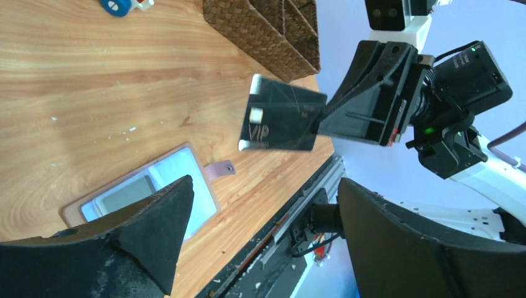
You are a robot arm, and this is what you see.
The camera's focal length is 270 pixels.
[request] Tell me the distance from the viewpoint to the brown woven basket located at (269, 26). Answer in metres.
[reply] Around 0.411 metres.
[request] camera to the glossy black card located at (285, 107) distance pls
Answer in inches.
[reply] I'd say 8.3 inches.
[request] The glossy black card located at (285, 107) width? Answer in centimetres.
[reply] The glossy black card located at (285, 107): about 5.1 centimetres.
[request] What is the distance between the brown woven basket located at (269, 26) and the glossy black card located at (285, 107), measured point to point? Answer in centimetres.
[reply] Just about 25.6 centimetres.
